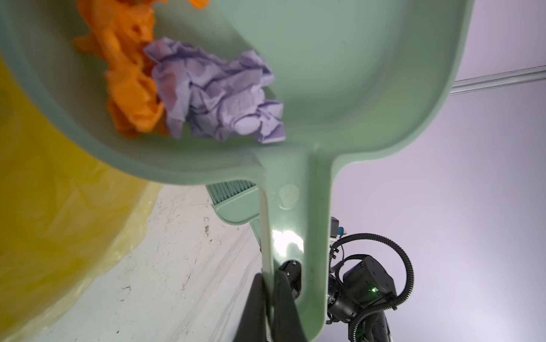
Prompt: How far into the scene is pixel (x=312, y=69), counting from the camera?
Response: It's 9.2 cm away.

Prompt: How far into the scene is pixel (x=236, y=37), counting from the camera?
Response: It's 8.0 cm away.

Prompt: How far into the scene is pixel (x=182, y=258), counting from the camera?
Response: It's 45.4 cm away.

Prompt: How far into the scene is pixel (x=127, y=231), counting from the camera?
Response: It's 9.3 cm away.

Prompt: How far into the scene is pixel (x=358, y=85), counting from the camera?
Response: It's 9.8 cm away.

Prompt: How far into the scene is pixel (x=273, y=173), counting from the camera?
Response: It's 7.7 cm away.

